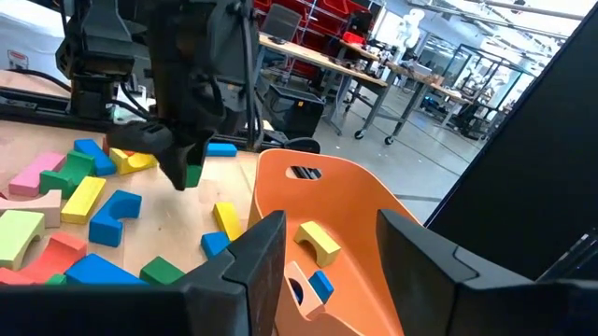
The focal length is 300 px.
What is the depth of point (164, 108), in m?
0.32
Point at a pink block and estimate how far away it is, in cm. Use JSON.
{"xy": [23, 186], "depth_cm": 32.9}
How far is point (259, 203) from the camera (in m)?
0.42
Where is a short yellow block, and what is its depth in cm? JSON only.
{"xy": [225, 214], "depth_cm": 41.3}
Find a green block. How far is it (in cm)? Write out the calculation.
Location: (63, 180)
Opposite edges: (51, 189), (85, 154)
Size in the image = √((85 − 51)² + (189 − 154)²) = 49 px
True size ≈ 6.0 cm
Depth = focal length × true size ÷ size in the image = 300 × 6.0 ÷ 49 = 36.7 cm
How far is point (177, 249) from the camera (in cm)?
35.0
